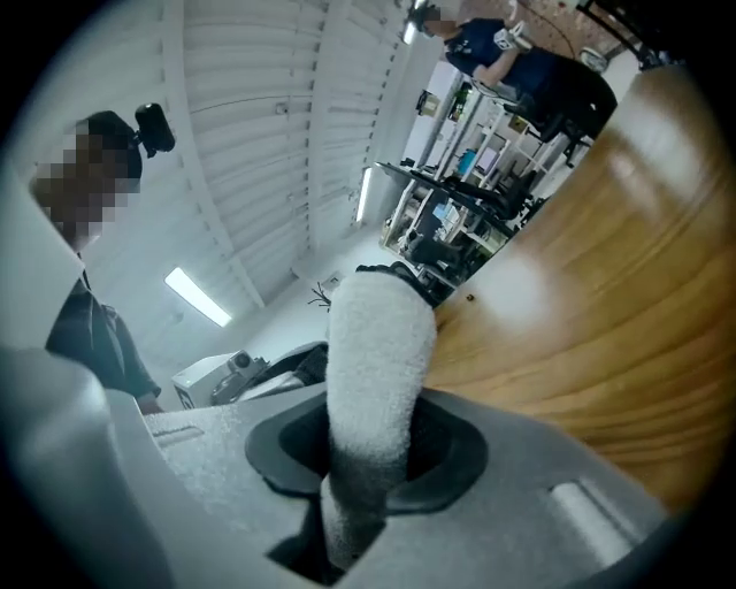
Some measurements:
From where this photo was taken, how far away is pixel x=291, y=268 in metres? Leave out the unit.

3.33

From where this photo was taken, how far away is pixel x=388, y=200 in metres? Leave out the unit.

4.07

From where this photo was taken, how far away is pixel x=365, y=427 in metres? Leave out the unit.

0.08

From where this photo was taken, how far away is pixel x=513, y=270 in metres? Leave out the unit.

0.30

